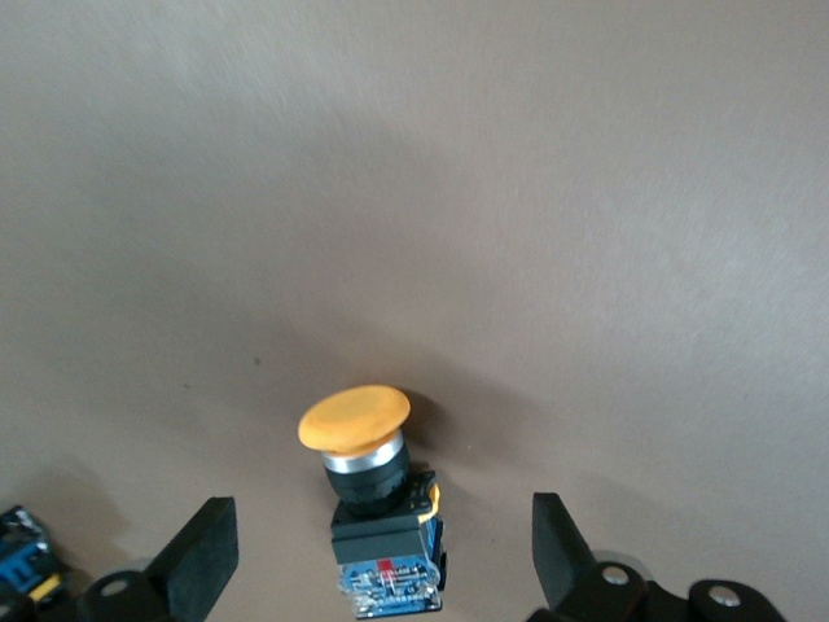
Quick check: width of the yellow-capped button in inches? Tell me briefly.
1.5 inches or so.
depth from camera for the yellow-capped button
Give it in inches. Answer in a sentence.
The camera is 6.6 inches from the yellow-capped button.
